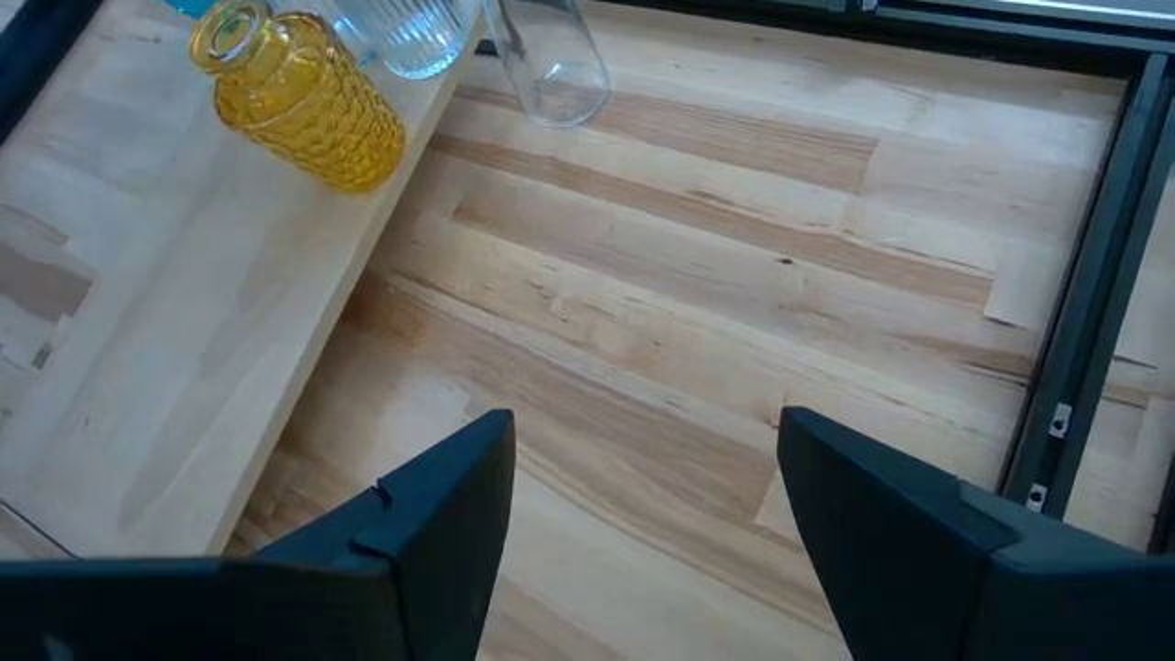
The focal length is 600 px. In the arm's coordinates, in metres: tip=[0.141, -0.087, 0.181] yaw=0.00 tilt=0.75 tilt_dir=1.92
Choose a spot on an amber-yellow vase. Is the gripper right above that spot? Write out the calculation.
Amber-yellow vase: at (296, 98)
Spot straight below the gripper: (748, 498)
Offset right in the image ≈ -0.189 m
Offset up in the image ≈ 0.183 m
Image right, in the arm's axes = (cos(yaw), sin(yaw)) = (cos(0.00), sin(0.00)) = (1.000, 0.000)
Image up, in the arm's axes = (-sin(yaw), cos(yaw)) = (0.000, 1.000)
Move = offset right × image right + offset up × image up = -0.189 × (1.000, 0.000) + 0.183 × (0.000, 1.000) = (-0.189, 0.183) m
Target = tip + move = (0.141, -0.087) + (-0.189, 0.183) = (-0.048, 0.096) m
Distance to move = √((-0.189)² + 0.183²) = 0.263 m
Lined up (within 0.02 m)? 0.263 ≥ 0.02, so no
